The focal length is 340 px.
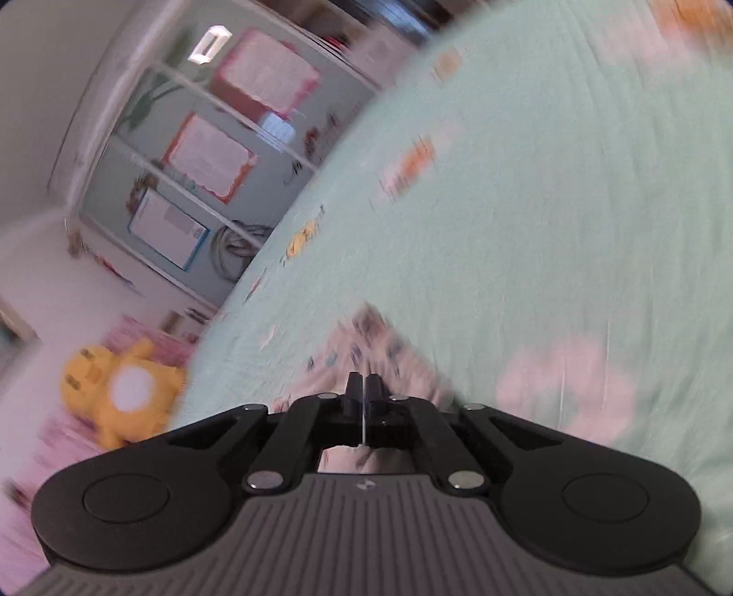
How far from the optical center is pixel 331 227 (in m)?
0.517

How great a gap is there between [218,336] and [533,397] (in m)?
1.110

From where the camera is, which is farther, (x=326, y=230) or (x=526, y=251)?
(x=326, y=230)

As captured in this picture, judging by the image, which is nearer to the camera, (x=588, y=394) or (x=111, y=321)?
(x=588, y=394)

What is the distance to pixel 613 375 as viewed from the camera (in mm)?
84

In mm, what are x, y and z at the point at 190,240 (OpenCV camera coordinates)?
(-1319, -443, 2252)

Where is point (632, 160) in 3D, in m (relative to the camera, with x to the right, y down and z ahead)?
(0.119, -0.064, 0.110)

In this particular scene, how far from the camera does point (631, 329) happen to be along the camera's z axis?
85mm

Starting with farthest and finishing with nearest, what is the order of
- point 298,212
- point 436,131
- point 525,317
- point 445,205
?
point 298,212 > point 436,131 > point 445,205 > point 525,317

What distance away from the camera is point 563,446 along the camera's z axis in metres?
0.061

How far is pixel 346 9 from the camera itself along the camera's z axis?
190.6cm

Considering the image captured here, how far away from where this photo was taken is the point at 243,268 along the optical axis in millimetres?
2414

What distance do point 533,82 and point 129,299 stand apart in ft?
8.163

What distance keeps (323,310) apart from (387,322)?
13.1 cm

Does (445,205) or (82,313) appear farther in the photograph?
(82,313)

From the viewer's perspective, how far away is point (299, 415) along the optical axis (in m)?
0.089

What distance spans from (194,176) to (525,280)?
8.029ft

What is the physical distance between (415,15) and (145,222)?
272.7 centimetres

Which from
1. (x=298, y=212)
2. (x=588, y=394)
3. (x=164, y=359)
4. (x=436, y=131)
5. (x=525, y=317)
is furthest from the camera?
(x=164, y=359)

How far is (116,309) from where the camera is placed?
178.4cm

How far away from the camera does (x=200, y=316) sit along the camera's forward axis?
2.149 meters

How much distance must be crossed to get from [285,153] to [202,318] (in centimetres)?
124.3

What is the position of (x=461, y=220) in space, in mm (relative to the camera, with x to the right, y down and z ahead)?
(59, -52, 211)
